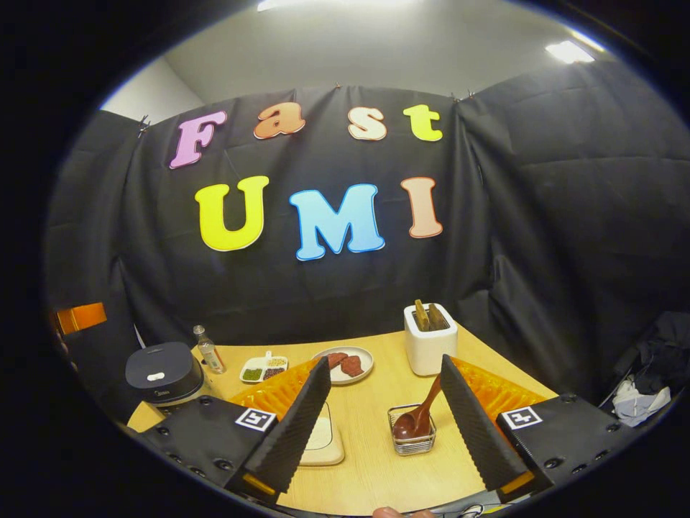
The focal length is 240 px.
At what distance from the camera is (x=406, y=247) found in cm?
98.6

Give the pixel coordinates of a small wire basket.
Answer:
(412,430)

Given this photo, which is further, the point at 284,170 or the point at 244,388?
the point at 284,170

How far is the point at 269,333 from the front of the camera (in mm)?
937

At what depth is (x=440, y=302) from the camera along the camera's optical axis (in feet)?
3.358

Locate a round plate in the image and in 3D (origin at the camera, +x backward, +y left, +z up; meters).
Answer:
[346, 362], at (-0.650, 0.006, -0.362)

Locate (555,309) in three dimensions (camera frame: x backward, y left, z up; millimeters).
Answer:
(-634, -850, -236)

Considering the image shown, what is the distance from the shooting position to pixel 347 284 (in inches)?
37.80

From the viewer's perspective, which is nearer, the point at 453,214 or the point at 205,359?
the point at 205,359

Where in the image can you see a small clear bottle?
(210, 350)

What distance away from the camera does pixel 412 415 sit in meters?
0.305

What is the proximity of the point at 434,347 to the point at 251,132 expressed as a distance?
1191mm

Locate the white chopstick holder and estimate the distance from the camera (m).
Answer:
(430, 344), 0.509 m

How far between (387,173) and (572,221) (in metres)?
0.819

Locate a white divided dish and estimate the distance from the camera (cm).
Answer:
(259, 369), 65.6 cm

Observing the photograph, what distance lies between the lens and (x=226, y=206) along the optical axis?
0.866 meters

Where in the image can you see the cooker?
[162,372]

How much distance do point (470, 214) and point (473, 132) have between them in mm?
548

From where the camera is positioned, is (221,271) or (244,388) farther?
(221,271)

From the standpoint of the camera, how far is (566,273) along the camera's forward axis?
585 mm

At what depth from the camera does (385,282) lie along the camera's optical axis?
3.210 ft

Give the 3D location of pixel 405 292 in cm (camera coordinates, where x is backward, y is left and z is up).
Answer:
(-99.2, -26.8, -17.0)

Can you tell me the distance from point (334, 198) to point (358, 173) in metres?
0.166
